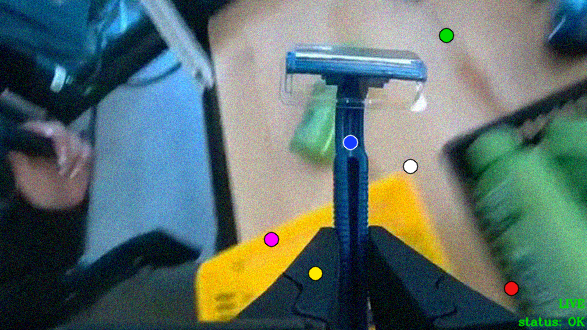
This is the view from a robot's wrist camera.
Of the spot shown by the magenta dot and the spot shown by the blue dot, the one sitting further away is the spot shown by the magenta dot.
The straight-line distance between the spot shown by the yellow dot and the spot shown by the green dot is 26.3 cm.
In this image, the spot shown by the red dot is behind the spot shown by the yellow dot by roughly 7.8 cm.
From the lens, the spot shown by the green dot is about 27.9 cm away.
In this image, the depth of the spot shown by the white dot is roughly 25.4 cm.
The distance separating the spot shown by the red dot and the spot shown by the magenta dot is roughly 13.1 cm.
